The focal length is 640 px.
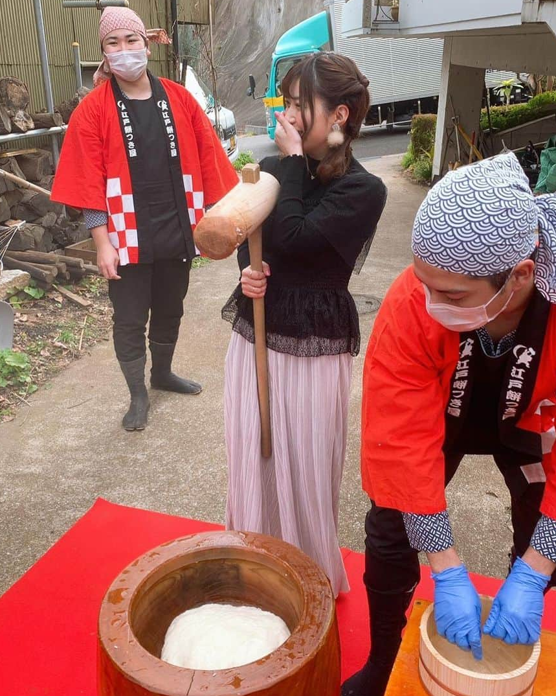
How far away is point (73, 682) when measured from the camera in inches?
73.7

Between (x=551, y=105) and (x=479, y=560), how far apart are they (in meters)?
11.5

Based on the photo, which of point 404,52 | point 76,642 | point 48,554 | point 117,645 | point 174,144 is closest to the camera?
point 117,645

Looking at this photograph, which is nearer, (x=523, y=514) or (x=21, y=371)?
(x=523, y=514)

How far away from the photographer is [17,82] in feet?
18.1

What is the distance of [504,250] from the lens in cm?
111

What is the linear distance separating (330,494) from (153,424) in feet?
5.82

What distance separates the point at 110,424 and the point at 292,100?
2.38 m

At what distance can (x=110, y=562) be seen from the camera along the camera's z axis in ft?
7.78

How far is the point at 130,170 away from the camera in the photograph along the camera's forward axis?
3.03 meters

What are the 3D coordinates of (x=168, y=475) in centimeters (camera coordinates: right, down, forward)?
(-53, 62, 313)

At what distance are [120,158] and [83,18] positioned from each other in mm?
5153

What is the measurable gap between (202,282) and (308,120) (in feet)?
14.4

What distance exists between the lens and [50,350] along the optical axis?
4514 mm

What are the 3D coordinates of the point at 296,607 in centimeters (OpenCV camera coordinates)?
(4, 54, 133)

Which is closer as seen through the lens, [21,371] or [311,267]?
[311,267]

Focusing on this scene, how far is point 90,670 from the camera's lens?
1.91 meters

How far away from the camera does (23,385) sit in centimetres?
404

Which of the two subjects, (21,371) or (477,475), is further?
(21,371)

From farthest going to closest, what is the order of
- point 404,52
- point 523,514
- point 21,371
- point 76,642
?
point 404,52
point 21,371
point 76,642
point 523,514

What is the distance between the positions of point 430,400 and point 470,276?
0.35 metres

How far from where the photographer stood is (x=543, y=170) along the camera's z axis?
24.6 feet

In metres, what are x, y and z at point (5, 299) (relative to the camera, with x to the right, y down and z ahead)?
(-2.10, -0.38, 4.95)
